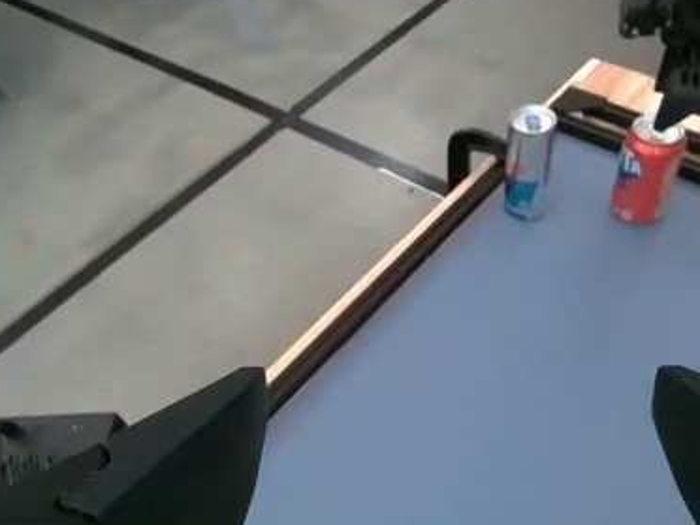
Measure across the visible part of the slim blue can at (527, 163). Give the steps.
Physical size ≈ 14.2 cm
Edge pixels: (521, 219), (535, 103)
Size in pixels = √((535 − 521)² + (219 − 103)²) = 117 px
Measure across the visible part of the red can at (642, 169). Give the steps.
Physical size ≈ 6.7 cm
Edge pixels: (617, 161), (674, 180)
Size in pixels = √((674 − 617)² + (180 − 161)²) = 60 px
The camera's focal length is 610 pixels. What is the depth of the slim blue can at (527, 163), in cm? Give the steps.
Depth = focal length × physical size ÷ size in pixels = 610 × 14.2 ÷ 117 = 74.0 cm
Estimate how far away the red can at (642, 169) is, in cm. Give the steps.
Depth = focal length × physical size ÷ size in pixels = 610 × 6.7 ÷ 60 = 68.1 cm
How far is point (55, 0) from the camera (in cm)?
328.2
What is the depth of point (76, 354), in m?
1.73
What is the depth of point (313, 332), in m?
0.66
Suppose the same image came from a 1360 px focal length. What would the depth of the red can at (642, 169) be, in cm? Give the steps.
Depth = focal length × physical size ÷ size in pixels = 1360 × 6.7 ÷ 60 = 151.9 cm
